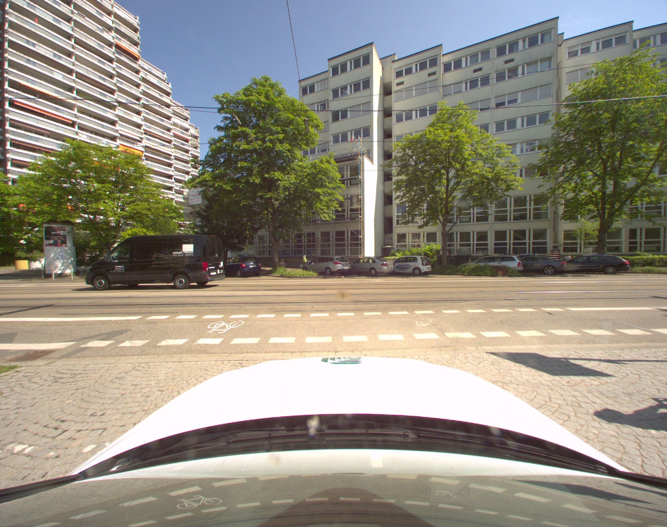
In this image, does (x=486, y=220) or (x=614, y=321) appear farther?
(x=486, y=220)

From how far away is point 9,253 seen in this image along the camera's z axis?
101 ft

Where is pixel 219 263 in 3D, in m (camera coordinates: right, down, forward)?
(-5.51, 0.05, 11.56)

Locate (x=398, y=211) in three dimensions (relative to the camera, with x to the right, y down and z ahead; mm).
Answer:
(8092, -6612, 33158)

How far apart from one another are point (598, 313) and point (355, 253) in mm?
21225

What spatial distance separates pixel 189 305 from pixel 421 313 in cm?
704

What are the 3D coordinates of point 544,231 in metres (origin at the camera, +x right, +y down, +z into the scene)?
(23.64, -3.45, 28.63)

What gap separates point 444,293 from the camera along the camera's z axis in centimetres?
977

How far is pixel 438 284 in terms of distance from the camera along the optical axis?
1274 cm

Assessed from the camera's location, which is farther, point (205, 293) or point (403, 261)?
point (403, 261)

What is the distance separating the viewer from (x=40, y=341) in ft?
16.9

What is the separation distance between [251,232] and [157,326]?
19.0m

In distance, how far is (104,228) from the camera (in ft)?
61.4

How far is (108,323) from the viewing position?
20.4 feet

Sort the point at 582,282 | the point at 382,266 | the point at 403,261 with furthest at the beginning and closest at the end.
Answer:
the point at 403,261 > the point at 382,266 > the point at 582,282

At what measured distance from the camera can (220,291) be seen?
36.6 ft

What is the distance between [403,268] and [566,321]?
13156 millimetres

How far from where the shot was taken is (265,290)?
1132cm

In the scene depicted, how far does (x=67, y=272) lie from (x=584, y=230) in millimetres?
46739

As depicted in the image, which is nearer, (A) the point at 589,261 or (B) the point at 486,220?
(A) the point at 589,261

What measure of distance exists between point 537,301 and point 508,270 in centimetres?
1084

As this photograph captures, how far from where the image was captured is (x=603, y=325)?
5.48m

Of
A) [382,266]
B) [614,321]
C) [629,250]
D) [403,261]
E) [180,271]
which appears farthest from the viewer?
[629,250]
